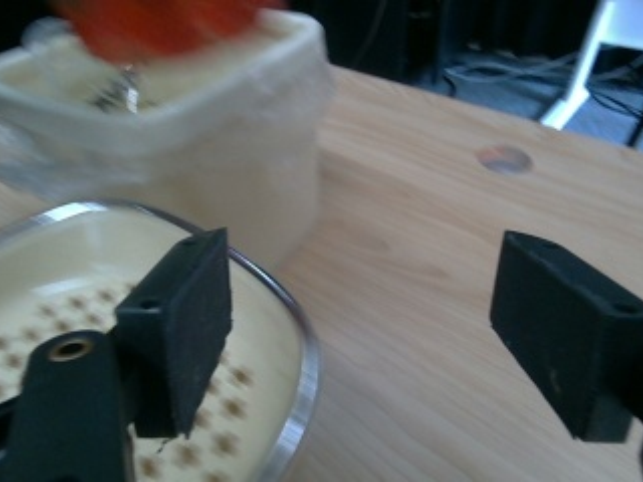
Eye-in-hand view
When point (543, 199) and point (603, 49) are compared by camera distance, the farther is point (603, 49).
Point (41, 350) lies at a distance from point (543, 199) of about 15.0 inches.
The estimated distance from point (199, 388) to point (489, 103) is 74.3 inches.
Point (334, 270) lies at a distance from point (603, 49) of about 76.5 inches.
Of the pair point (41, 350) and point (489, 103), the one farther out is point (489, 103).
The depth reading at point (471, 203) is 14.5 inches.
